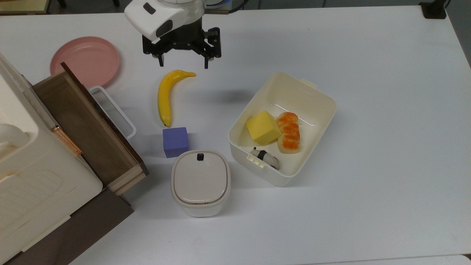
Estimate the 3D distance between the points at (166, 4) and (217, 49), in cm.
16.6
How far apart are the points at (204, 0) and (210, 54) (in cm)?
15.1
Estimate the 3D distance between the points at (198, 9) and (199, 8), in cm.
0.3
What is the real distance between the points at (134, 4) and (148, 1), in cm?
2.3
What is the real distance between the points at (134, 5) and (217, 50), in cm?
18.7
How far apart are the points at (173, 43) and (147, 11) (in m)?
0.12
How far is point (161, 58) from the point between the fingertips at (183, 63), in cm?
4.8
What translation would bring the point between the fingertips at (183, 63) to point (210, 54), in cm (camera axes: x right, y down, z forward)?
5.9, -1.1, -4.0
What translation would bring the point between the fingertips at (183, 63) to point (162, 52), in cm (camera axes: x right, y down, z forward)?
-3.0, -0.9, -6.6
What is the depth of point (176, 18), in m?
0.50
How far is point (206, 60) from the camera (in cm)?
66.8
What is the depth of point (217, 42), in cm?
61.3
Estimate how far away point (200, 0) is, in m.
0.50
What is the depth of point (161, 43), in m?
0.63
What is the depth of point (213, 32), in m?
0.61
